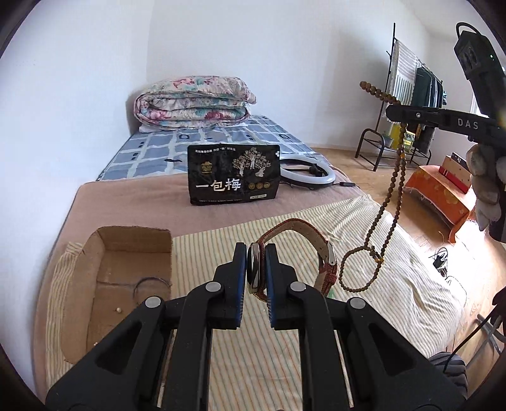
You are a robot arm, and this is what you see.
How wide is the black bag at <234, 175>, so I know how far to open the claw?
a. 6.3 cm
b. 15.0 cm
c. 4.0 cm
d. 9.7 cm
b
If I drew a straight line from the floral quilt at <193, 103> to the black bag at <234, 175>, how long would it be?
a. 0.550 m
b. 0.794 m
b
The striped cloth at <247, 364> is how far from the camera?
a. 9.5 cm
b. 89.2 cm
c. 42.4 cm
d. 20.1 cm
d
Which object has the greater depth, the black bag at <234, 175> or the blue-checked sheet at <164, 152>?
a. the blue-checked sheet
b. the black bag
a
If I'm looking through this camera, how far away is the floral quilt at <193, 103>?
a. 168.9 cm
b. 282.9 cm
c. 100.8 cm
c
